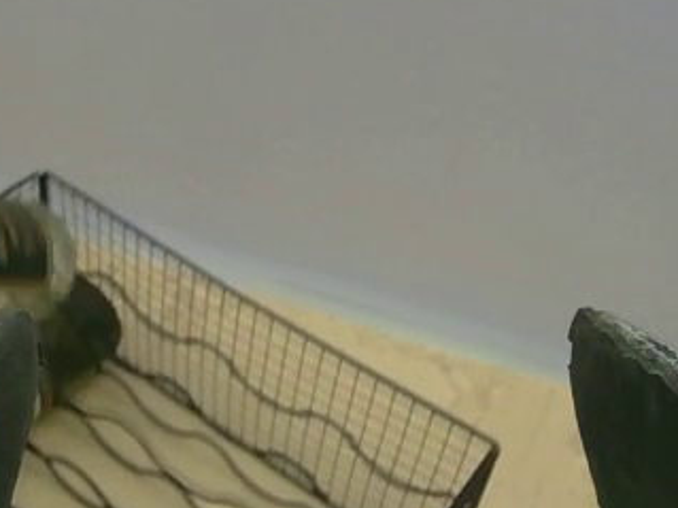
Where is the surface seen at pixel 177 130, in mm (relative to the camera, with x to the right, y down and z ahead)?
(-136, -104, 767)

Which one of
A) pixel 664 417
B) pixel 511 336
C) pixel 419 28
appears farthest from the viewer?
pixel 511 336

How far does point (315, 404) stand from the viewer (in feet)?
2.38

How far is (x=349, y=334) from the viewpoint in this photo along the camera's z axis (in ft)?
2.60

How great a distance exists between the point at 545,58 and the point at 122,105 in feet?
1.14

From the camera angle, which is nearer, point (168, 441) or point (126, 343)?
point (168, 441)

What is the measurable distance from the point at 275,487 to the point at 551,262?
282 millimetres

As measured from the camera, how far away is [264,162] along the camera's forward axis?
0.77 metres

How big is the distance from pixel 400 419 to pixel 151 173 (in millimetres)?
301

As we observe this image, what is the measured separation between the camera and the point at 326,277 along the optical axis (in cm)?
82.0

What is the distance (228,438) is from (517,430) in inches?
9.04

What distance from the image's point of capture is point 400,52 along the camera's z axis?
2.201 feet

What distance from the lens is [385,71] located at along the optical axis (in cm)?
68.3

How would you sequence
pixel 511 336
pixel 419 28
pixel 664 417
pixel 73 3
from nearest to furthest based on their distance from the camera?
1. pixel 664 417
2. pixel 419 28
3. pixel 73 3
4. pixel 511 336

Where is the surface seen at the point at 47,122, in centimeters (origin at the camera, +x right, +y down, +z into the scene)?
(-25.6, -11.6, 79.8)

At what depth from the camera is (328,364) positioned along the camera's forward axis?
76.0cm

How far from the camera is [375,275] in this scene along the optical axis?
31.68 inches

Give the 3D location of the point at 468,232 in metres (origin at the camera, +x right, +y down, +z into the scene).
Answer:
(0.104, -0.018, 0.753)

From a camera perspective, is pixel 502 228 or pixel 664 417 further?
pixel 502 228

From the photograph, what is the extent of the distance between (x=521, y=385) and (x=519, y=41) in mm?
291

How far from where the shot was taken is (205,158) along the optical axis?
0.78 m

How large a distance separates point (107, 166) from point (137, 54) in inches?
4.87
